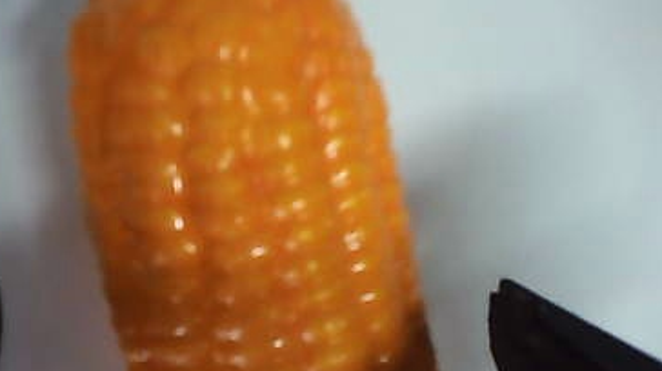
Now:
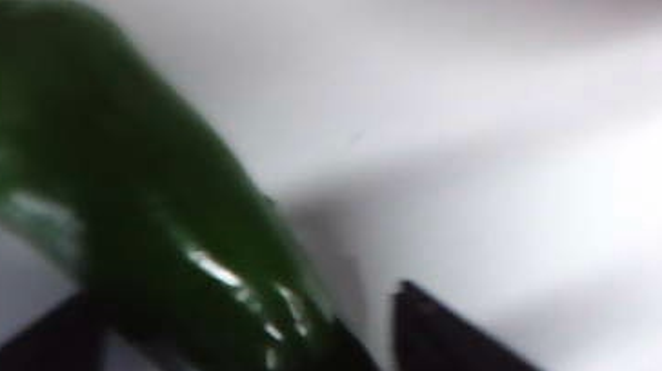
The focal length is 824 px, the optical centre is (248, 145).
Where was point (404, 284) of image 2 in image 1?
on the gripper
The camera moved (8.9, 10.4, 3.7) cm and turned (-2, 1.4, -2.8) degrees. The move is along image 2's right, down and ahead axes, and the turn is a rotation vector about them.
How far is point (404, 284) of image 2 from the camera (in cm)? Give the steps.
In image 1: it moves with the camera, so can't triangulate
Estimated depth ~ 13.0 cm
